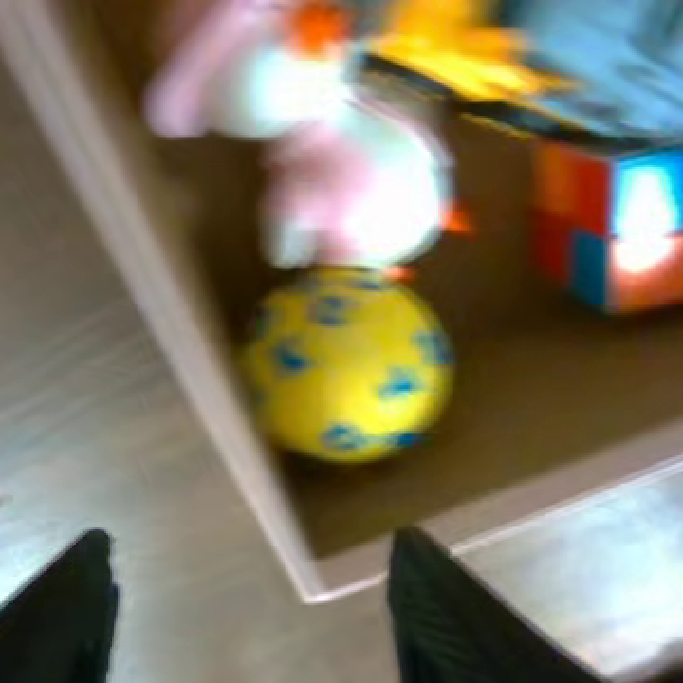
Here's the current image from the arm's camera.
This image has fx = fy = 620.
In a left-right flipped copy of this image, is the gripper to the left or right of the toy at [655, 215]?
=> Right
If a gradient fades the image to black at its top edge, which of the yellow ball at [346, 361] or the toy at [655, 215] would be dimmed more?
=> The toy
A tray lid slides in from the camera's right side. Which is hidden first: the toy at [655, 215] or the yellow ball at [346, 361]?
=> The toy
